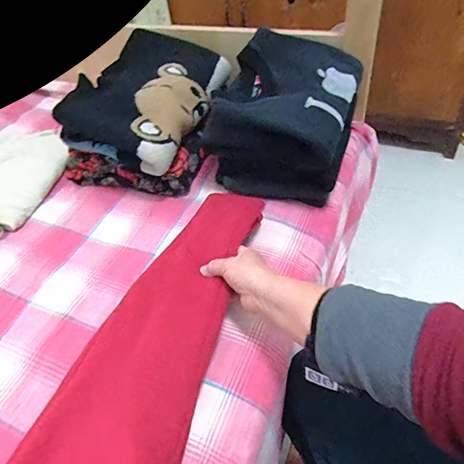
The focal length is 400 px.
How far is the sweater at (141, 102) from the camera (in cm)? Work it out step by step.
Opposite edges: (181, 39), (100, 154)
Real size ≈ 26.7 cm
Size in the image = √((181 - 100)² + (154 - 39)²) = 141 px
Depth = focal length · real size / size in the image = 400 · 26.7 / 141 = 75.7 cm
